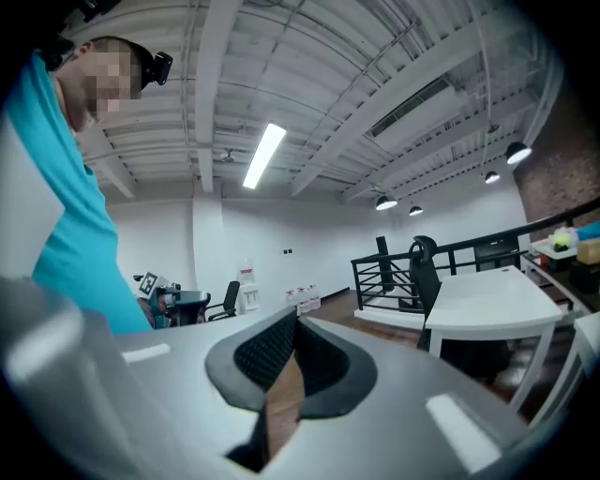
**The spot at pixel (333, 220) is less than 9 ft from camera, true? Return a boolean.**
false

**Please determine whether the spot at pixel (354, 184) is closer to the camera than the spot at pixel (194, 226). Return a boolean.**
false

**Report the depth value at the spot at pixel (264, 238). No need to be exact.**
11 ft

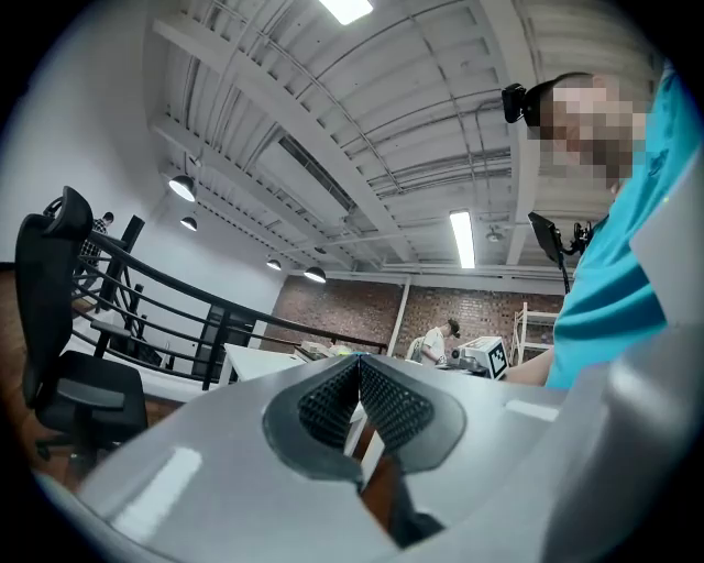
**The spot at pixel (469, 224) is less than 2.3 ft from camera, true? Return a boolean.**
false

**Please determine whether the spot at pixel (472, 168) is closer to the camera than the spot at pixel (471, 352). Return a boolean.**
false

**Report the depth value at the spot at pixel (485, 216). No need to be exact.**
7 ft

